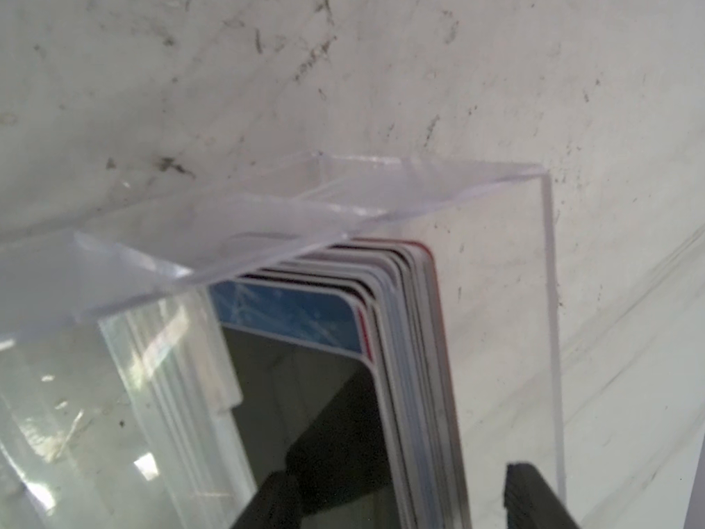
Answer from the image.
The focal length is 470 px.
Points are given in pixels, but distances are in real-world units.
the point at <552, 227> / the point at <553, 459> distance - 11.5cm.
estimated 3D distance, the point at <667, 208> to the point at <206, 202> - 22.8cm.
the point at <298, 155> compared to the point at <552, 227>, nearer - The point at <298, 155>.
